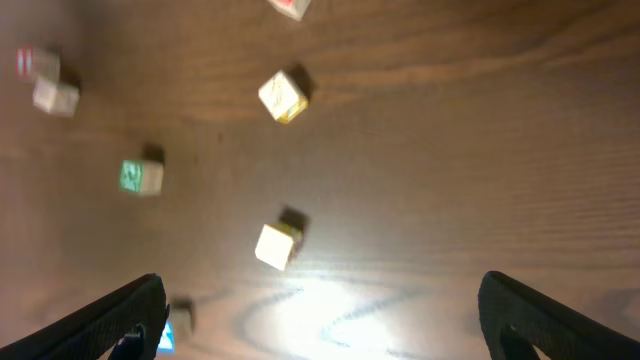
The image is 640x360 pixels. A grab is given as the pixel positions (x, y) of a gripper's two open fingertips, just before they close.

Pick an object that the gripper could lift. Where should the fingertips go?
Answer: [[267, 117], [309, 81]]

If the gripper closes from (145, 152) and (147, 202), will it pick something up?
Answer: Yes

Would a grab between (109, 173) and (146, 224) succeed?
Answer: No

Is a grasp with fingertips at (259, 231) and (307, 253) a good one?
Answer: Yes

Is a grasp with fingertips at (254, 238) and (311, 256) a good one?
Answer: Yes

